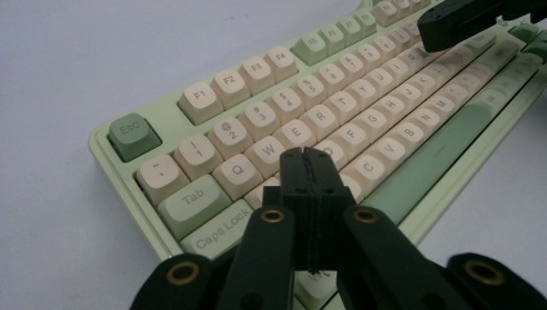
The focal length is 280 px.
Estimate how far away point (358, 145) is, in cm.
14.6
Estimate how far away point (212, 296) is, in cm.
5.7
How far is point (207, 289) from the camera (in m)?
0.06
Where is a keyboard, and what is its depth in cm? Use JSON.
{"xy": [409, 113], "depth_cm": 17.2}
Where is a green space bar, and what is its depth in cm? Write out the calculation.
Location: (397, 195)
Endpoints: (418, 150), (441, 174)
Span in pixels = sqrt((441 - 418)^2 + (174 - 150)^2) = 33 px
Real span: about 1.7 cm
Depth = focal length * real span / span in pixels = 280 * 1.7 / 33 = 14.4 cm
